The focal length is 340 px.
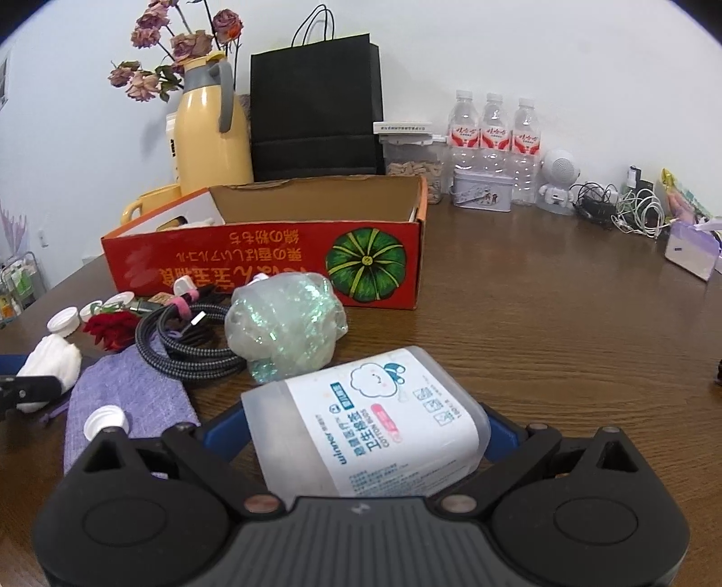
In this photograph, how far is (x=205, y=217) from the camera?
44.5 cm

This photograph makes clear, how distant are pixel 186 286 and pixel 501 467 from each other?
0.926 feet

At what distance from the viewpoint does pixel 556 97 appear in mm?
487

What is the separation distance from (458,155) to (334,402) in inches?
24.28

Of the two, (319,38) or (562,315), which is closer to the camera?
(562,315)

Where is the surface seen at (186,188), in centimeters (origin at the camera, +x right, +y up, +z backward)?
(-31.4, 24.6, -50.4)

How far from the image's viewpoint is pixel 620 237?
1.525 ft

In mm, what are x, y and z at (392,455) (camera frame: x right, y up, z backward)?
(9, -39, -96)

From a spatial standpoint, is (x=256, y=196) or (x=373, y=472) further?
(x=256, y=196)

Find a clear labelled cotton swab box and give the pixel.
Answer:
[370, 425]

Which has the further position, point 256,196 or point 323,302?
point 256,196

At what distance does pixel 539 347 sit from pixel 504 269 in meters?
0.135

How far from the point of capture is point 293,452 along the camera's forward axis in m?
0.094

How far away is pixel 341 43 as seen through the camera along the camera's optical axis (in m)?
0.442

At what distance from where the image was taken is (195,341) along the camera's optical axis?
0.689 feet

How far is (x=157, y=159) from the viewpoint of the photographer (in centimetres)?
74.2

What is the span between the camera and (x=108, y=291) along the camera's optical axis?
0.334 meters

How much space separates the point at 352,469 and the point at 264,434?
30 mm
